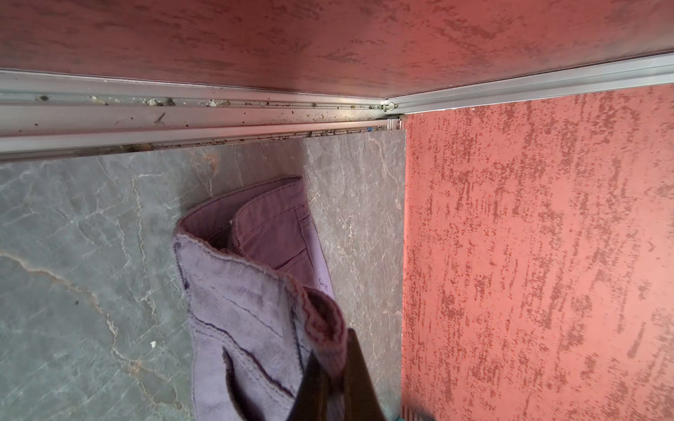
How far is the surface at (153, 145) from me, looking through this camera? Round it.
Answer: 21 centimeters
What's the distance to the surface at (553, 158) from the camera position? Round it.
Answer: 38 centimeters
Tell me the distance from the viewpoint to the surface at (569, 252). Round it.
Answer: 40 centimeters
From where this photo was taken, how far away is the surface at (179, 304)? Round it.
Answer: 22 centimeters
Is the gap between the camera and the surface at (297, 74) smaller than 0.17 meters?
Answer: No
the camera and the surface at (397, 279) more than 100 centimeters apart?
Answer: No
